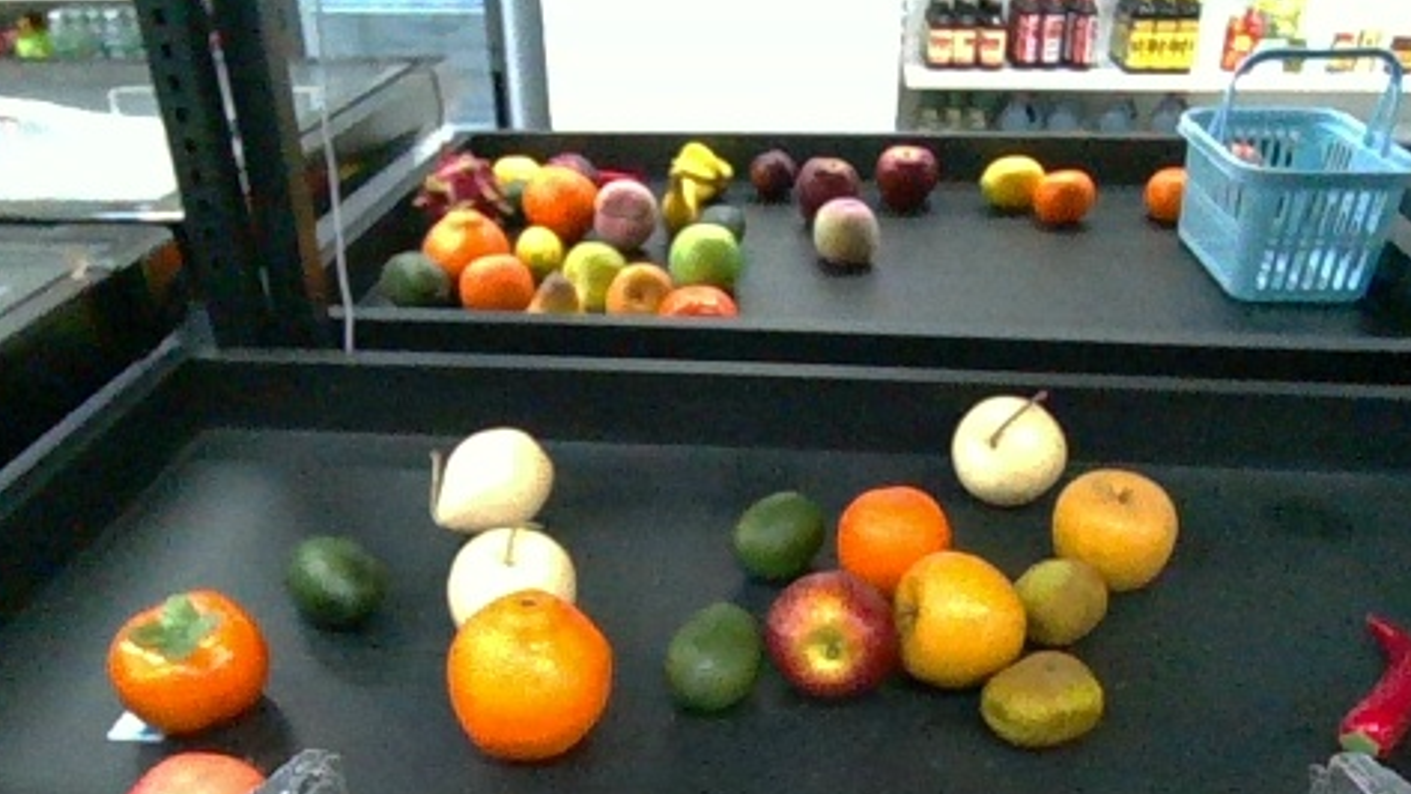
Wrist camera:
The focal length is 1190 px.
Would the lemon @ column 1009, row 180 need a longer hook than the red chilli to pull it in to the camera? yes
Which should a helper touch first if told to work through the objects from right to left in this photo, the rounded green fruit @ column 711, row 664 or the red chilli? the red chilli
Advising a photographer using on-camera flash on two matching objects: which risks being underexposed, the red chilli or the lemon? the lemon
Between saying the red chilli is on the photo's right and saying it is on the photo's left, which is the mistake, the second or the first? the second
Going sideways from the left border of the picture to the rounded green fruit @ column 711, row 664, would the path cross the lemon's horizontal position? no
